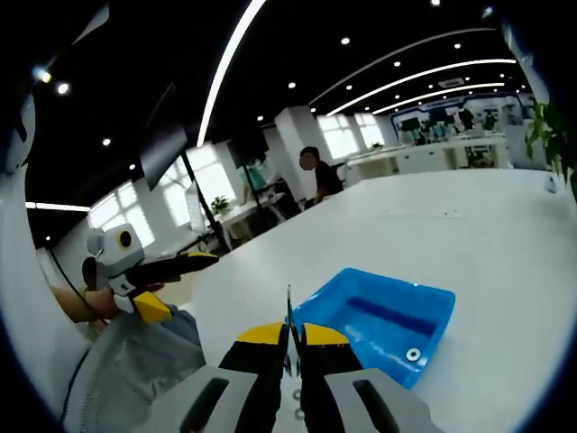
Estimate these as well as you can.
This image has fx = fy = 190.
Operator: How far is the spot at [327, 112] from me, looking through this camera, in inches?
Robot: Close to 183.2in.
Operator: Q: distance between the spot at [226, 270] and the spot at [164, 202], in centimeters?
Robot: Estimated: 392.4cm.
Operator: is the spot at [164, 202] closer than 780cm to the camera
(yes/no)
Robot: Yes.
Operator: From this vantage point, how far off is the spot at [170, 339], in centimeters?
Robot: I'd say 23.5cm.
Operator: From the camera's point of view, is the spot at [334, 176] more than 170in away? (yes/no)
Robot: No.
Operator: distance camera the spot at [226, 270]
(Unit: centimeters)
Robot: 59.8cm from the camera.
